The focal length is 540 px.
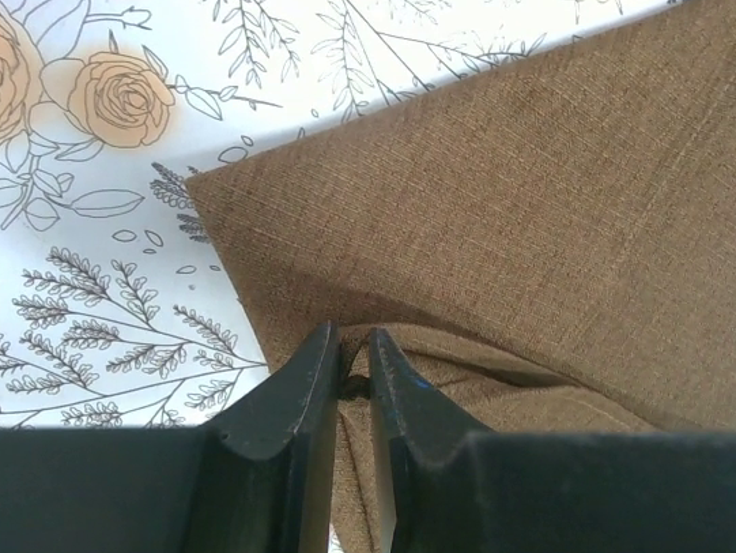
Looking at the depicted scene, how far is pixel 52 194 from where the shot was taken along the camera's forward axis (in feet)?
0.504

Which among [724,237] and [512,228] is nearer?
[512,228]

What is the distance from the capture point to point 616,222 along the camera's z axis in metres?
0.204

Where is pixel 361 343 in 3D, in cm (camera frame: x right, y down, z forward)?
(-0.2, 2.2, 17.8)

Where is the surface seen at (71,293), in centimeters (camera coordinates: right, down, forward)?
(-9.3, 0.5, 16.5)

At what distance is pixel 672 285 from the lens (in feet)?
0.741

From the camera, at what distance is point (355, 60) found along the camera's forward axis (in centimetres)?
16.3

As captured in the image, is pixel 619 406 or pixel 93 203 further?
pixel 619 406

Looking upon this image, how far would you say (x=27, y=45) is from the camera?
0.457 feet

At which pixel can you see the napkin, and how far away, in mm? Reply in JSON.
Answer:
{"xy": [546, 187], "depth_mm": 190}

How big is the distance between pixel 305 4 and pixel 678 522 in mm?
159

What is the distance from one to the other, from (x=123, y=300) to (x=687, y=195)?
0.695ft

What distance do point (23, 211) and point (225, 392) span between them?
87mm

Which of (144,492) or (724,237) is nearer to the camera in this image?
(144,492)

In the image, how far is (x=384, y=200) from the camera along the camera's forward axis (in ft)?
0.562

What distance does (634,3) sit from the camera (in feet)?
0.590

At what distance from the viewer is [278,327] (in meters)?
0.179

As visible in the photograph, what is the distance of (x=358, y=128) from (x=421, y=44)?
0.111ft
